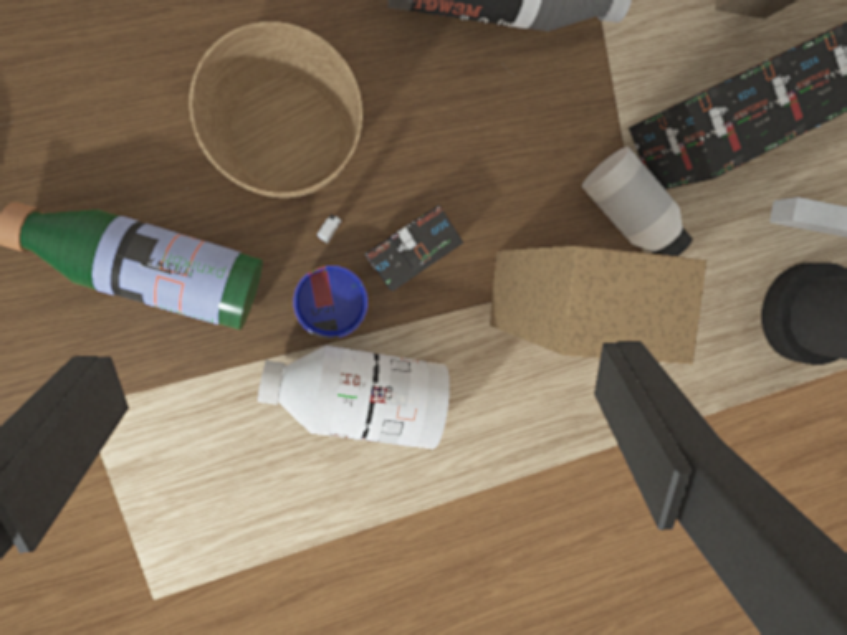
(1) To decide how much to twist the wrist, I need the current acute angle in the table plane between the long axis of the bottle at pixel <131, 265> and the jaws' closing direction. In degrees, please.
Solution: 19
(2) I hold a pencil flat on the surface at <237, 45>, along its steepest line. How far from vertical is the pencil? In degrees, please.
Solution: 4
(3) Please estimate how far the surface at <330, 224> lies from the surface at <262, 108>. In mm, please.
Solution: 112
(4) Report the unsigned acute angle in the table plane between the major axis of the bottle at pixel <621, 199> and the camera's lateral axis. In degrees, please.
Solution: 45
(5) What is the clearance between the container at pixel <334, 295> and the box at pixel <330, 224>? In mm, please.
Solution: 17
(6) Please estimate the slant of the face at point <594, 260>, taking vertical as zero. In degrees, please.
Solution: 90
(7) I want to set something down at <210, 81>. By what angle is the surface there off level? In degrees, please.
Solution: 83
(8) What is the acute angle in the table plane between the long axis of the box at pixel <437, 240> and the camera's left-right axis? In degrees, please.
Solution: 34
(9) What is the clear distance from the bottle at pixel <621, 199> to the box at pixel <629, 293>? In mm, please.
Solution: 29
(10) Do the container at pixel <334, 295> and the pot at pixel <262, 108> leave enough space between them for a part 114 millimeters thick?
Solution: No.
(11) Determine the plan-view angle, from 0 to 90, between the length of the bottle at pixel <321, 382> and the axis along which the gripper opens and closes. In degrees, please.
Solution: 12
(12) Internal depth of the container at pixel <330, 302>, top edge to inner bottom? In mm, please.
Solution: 22
